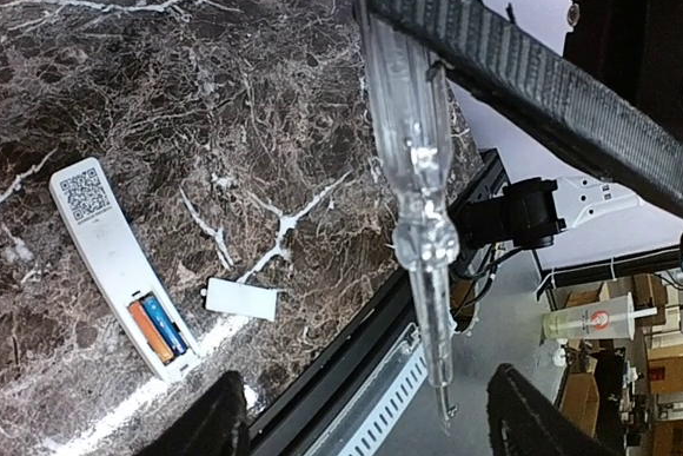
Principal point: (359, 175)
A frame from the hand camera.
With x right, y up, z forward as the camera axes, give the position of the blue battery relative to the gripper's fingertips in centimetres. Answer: (-13.2, -3.0, 13.0)
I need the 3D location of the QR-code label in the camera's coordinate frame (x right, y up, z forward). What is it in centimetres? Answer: (-16.7, -0.9, 20.5)
